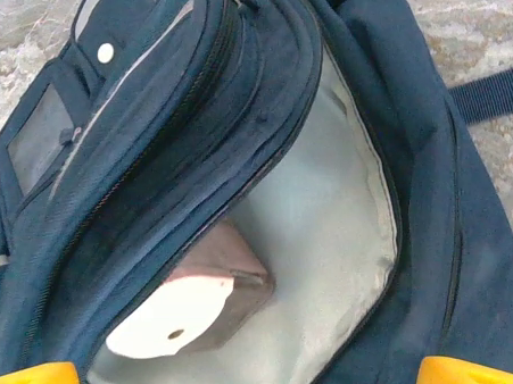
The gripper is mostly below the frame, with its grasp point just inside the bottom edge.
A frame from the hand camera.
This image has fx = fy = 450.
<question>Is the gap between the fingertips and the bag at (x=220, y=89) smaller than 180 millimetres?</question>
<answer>Yes.</answer>
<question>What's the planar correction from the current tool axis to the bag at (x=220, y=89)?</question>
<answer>Left: 8 millimetres and up: 48 millimetres.</answer>
